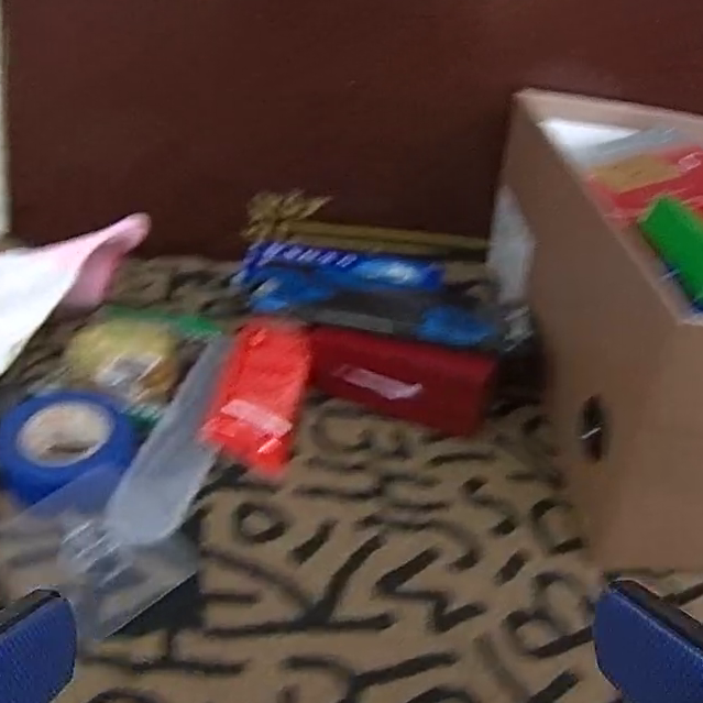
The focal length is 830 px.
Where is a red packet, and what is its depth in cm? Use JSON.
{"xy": [252, 418], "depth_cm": 34.4}
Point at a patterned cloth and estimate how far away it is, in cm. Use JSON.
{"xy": [393, 596], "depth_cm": 28.9}
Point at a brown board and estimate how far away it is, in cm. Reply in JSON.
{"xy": [222, 31], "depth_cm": 43.9}
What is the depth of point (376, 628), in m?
0.277
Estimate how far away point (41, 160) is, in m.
0.474
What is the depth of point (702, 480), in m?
0.285
